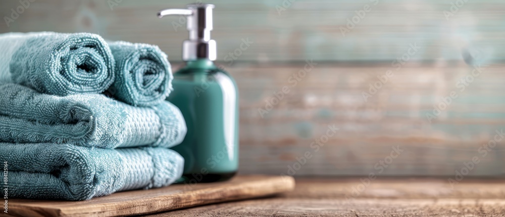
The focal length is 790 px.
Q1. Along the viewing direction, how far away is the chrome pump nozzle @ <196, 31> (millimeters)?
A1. Approx. 828 millimeters

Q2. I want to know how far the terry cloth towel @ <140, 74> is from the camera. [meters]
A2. Approx. 0.729 meters

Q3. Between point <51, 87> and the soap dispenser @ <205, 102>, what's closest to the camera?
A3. Point <51, 87>

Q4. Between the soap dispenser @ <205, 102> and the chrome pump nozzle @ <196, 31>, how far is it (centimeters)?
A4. Approx. 7.7 centimeters

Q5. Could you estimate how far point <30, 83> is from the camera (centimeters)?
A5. Approx. 69.3 centimeters

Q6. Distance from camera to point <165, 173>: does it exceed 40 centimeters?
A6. Yes

